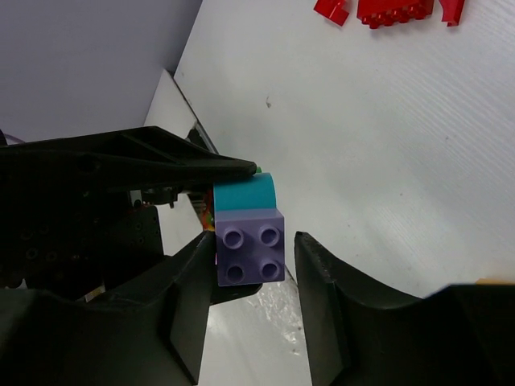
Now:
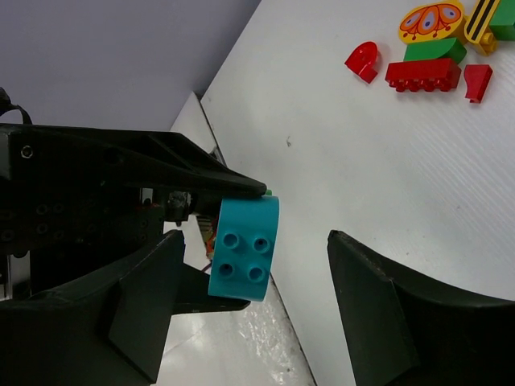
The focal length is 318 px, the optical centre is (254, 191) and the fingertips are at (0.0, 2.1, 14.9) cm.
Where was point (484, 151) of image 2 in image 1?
[467, 75]
